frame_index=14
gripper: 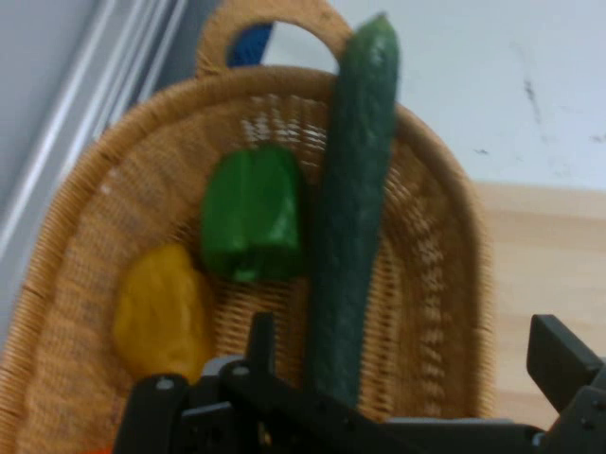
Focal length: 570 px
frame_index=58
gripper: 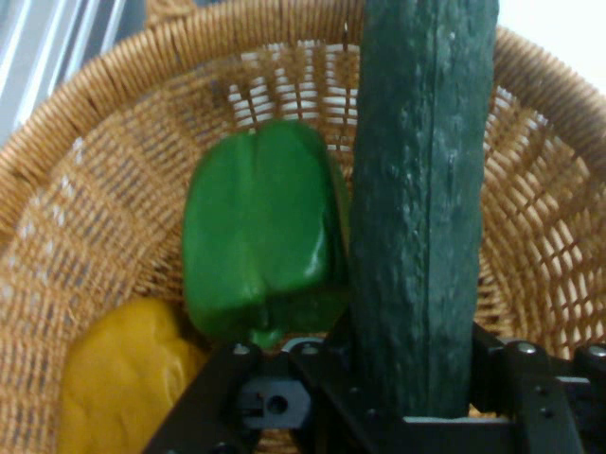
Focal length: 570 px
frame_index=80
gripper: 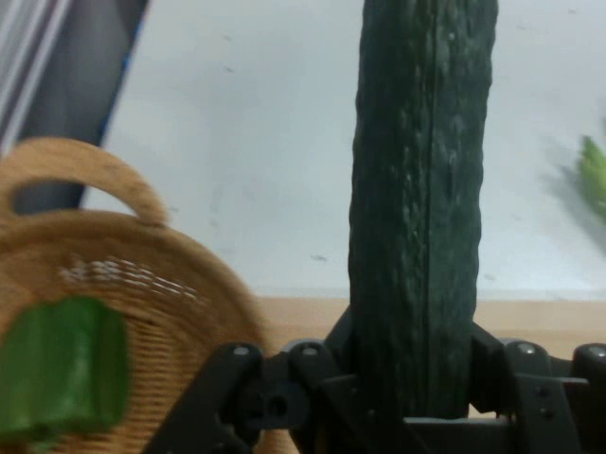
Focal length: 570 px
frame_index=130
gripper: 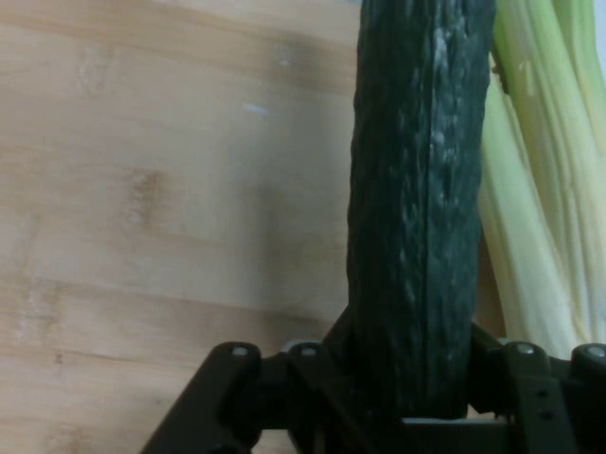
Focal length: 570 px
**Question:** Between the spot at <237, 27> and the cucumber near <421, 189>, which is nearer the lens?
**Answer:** The cucumber near <421, 189>

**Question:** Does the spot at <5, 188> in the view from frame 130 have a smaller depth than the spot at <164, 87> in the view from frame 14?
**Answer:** Yes

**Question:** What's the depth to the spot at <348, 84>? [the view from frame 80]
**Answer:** Approx. 46.7 centimeters

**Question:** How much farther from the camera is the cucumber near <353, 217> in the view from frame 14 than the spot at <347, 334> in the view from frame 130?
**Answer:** 16.6 centimeters

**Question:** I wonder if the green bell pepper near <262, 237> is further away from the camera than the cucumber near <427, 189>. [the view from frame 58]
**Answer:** Yes

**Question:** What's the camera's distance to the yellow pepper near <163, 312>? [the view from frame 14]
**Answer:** Approx. 33.4 centimeters

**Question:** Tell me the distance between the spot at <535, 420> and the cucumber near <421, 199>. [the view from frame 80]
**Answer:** Approx. 5.1 centimeters

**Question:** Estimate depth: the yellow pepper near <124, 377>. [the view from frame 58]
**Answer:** Approx. 20.3 centimeters

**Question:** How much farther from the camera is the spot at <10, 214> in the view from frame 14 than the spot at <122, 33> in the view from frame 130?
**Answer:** 25.1 centimeters

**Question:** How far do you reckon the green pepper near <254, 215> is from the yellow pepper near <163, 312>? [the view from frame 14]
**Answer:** Approx. 7.7 centimeters

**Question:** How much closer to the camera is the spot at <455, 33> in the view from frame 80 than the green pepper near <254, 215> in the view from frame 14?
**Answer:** 20.7 centimeters

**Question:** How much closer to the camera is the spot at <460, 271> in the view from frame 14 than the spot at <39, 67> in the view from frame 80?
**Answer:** 28.9 centimeters

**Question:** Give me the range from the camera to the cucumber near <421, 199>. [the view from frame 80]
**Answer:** Approx. 12.8 centimeters

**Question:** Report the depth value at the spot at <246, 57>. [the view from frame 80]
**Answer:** Approx. 48.5 centimeters

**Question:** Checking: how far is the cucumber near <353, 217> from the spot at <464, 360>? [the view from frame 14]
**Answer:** Approx. 9.5 centimeters

